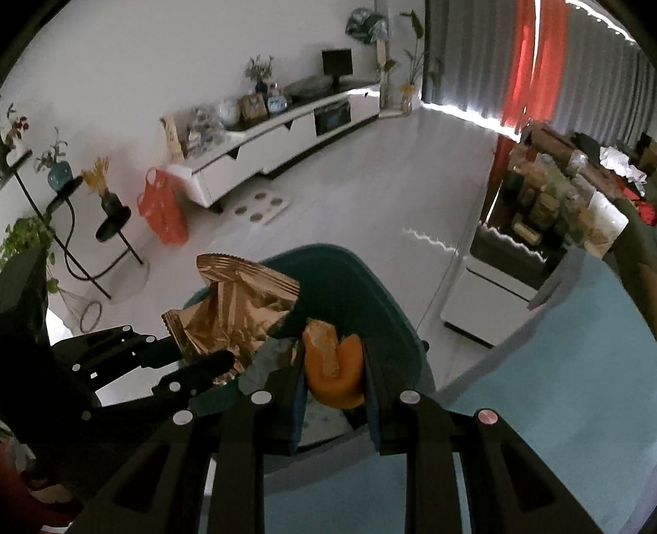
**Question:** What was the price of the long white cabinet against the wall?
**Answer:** The price of the cabinet cannot be determined from the photo.

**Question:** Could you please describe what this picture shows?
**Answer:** A black gripper holds an orange, peel-like item over a dark green bin containing a shiny gold wrapper, in a living room with a long white cabinet, potted plants and grey and orange curtains.

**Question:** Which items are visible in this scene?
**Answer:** Visible items include a bin, a gold wrapper, an orange peel-like item, a red bag, a white cabinet, plants, curtains and a black gripper.

**Question:** Depth reading at the peel at column 333, row 367? Round it.
**Answer:** 0.1 m

**Question:** how about the spot at pixel column 409, row 95, is it farther than 4.4 m from the camera
**Answer:** No

**Question:** Please tell me the depth of the spot at pixel column 133, row 304 as seen from the camera. Round it.
**Answer:** 1.1 m

